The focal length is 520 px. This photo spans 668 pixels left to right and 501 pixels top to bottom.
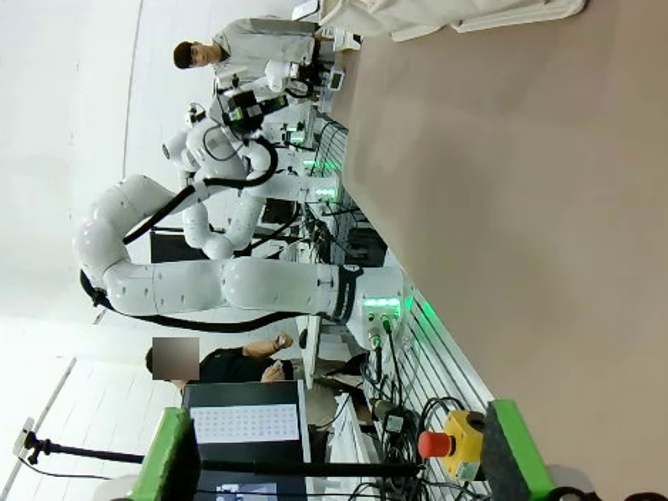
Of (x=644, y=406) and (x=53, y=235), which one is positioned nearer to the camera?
(x=644, y=406)

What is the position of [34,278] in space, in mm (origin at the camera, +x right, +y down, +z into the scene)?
(-2844, 223, 4362)

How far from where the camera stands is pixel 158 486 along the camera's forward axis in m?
0.102

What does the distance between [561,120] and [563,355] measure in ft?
0.572

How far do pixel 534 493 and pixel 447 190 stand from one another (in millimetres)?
504

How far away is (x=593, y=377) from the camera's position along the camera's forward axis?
290 mm

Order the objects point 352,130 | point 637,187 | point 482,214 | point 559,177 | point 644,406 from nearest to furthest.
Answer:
point 644,406, point 637,187, point 559,177, point 482,214, point 352,130

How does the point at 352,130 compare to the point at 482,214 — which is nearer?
the point at 482,214

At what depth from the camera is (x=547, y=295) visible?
35.5 cm

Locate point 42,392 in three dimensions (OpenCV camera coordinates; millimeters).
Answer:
(-2067, 963, 3155)

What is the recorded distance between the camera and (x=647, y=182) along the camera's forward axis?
262mm

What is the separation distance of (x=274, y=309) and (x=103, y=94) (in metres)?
4.062

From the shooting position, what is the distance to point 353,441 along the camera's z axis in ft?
4.254

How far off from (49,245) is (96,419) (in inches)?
81.23

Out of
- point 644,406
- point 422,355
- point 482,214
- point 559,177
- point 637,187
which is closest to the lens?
point 644,406

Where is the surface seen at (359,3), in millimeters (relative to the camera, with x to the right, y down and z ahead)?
(30, -306, 592)

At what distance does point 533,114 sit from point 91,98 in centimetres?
468.2

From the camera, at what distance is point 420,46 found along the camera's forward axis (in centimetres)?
73.3

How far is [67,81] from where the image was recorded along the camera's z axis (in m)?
4.121

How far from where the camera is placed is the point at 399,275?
111.6cm

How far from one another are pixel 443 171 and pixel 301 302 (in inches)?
21.98

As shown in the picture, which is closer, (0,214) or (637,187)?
(637,187)

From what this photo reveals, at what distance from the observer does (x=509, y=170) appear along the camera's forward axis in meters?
0.437
